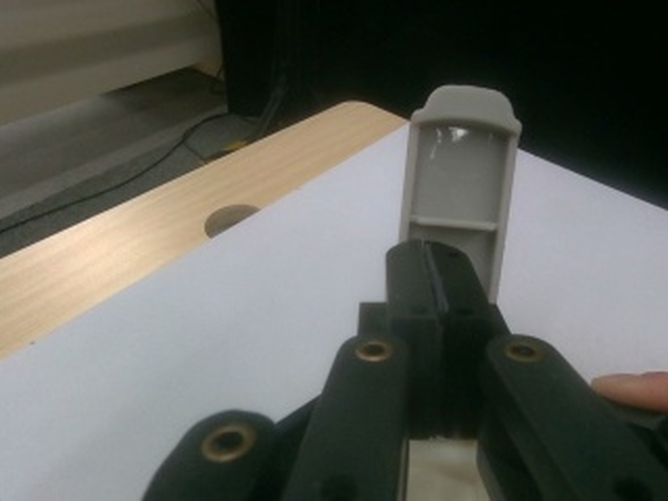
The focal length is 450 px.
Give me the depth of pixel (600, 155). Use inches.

24.5 inches

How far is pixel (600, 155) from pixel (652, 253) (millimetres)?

354 millimetres

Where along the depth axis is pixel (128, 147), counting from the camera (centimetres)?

156.4 centimetres

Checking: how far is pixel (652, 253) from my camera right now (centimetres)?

33.0 centimetres

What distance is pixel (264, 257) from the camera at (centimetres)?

30.9 centimetres

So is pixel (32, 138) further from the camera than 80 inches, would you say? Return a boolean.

false

